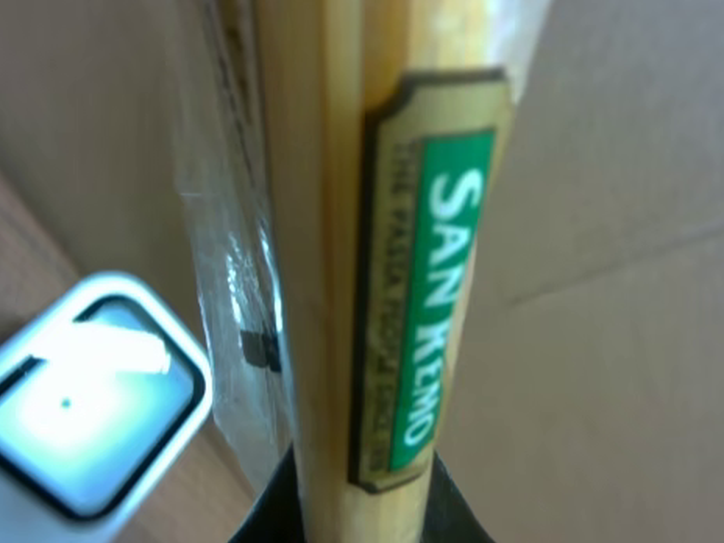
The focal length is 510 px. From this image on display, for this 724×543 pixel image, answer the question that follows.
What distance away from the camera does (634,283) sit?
0.880 ft

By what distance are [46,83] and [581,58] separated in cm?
29.4

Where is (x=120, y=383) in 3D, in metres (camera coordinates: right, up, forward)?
(-0.109, -0.050, 0.227)

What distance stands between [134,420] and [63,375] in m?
0.04

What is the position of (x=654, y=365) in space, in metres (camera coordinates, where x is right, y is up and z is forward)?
(0.166, -0.054, 0.285)

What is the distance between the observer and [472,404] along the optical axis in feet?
1.06

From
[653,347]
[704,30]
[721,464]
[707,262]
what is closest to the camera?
[704,30]

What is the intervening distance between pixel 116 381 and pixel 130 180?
0.14 metres

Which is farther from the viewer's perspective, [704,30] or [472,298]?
[472,298]

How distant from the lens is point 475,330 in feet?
0.99

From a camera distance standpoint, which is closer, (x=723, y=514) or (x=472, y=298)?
(x=472, y=298)

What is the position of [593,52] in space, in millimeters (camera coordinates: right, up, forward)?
(105, 99, 228)

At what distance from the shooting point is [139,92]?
11.19 inches

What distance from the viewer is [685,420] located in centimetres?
29.5

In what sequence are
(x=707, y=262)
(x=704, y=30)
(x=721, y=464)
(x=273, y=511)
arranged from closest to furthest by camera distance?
(x=273, y=511) < (x=704, y=30) < (x=707, y=262) < (x=721, y=464)

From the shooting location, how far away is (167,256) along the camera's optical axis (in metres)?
0.32

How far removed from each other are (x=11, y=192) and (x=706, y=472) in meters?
0.45

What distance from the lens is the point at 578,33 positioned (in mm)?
226

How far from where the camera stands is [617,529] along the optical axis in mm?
341

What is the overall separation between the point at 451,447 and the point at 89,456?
223 millimetres

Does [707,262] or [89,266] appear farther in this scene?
[89,266]

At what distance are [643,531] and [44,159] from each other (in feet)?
1.51

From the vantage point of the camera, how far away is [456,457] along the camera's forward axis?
346 mm
